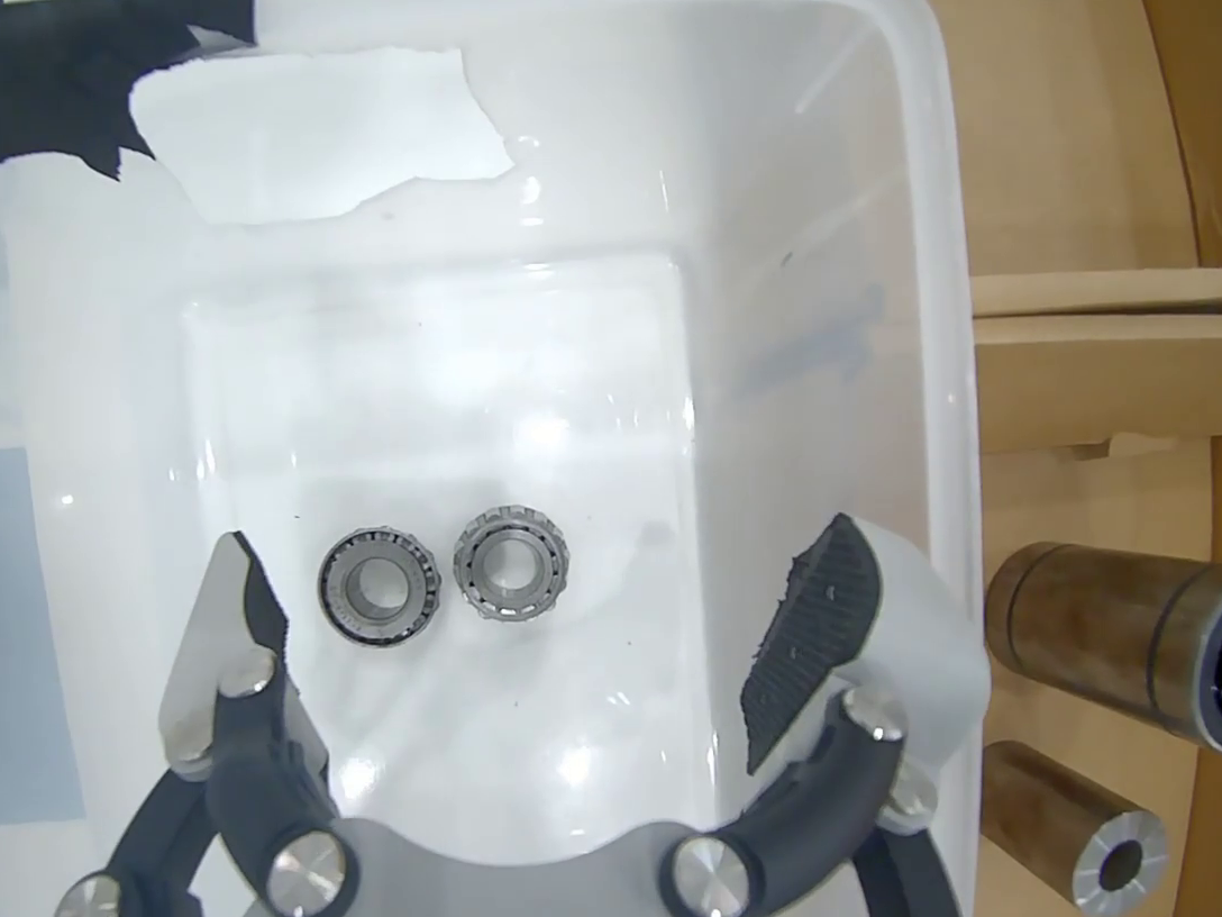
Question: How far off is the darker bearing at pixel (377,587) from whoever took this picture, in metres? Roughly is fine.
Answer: 0.18 m

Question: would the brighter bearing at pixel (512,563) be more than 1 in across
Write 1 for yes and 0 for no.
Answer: 1

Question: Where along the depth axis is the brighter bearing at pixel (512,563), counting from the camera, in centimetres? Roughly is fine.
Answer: 18 cm

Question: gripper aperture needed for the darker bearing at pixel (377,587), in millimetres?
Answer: 37 mm

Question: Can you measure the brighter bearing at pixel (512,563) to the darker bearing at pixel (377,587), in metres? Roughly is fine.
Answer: 0.04 m

